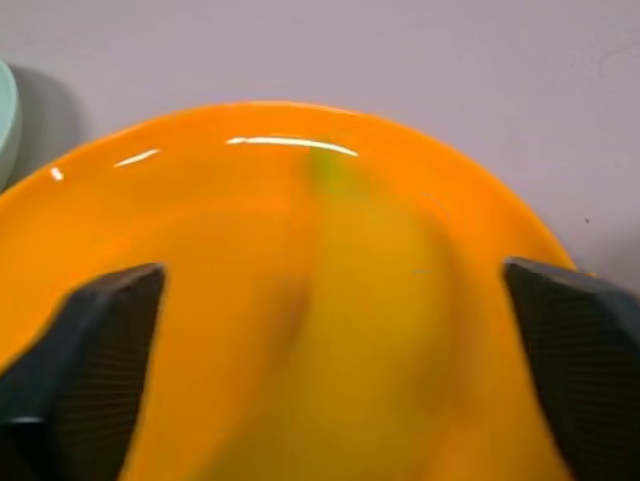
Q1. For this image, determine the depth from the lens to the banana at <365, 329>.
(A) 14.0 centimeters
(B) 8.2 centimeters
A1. (A) 14.0 centimeters

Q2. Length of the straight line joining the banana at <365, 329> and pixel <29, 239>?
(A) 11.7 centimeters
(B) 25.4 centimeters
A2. (A) 11.7 centimeters

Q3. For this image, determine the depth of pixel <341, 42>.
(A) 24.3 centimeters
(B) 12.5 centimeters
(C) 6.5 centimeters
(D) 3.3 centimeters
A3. (A) 24.3 centimeters

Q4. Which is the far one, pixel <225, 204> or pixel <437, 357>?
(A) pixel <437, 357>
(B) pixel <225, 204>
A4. (B) pixel <225, 204>

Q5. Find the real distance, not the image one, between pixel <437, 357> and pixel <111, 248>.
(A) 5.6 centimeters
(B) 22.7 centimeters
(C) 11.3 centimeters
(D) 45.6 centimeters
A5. (C) 11.3 centimeters

